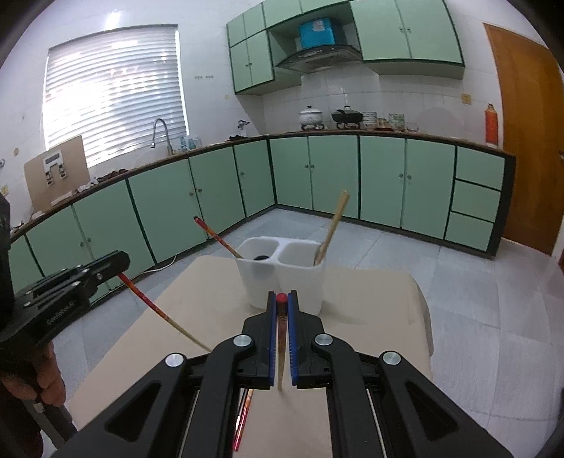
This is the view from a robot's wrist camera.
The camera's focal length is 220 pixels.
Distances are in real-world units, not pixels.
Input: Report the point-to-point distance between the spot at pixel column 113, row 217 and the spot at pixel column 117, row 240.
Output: around 167 mm
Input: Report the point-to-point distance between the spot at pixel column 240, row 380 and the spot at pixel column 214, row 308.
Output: around 397 mm
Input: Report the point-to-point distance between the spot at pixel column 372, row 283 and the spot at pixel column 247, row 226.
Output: around 1684 mm
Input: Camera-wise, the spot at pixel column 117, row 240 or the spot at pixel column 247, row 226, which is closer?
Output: the spot at pixel column 117, row 240
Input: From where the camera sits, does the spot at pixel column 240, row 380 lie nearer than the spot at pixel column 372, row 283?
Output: yes
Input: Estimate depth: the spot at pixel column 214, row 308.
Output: around 417 mm
